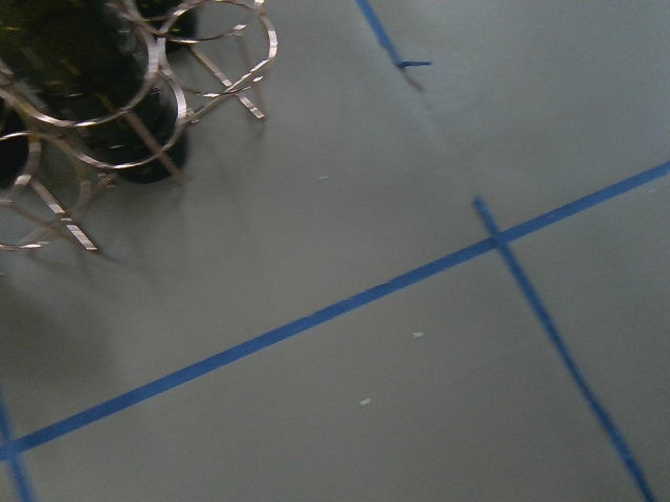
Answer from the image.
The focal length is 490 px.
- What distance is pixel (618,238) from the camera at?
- About 39.7cm
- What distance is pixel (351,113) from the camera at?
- About 41.9cm
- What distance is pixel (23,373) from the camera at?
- About 35.3cm
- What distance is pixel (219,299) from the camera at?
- About 37.3cm
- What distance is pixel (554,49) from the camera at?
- About 44.4cm
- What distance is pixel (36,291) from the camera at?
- About 36.9cm
